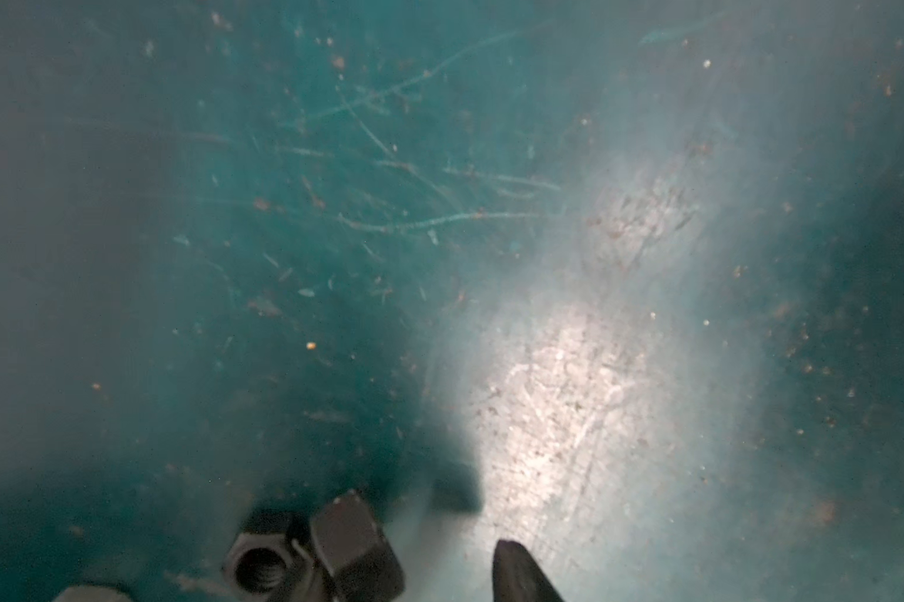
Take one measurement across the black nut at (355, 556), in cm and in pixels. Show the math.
Actual span ≈ 1.4 cm
Endpoints: (327, 571), (387, 540)
Span in pixels = sqrt((387 - 327)^2 + (571 - 540)^2) = 68 px
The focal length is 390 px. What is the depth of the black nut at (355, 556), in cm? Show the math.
Depth = focal length * actual span / span in pixels = 390 * 1.4 / 68 = 8.0 cm
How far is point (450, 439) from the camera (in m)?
0.10
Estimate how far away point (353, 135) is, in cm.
8.3
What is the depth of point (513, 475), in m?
0.10
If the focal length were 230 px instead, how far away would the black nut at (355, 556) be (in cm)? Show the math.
Depth = focal length * actual span / span in pixels = 230 * 1.4 / 68 = 4.7 cm
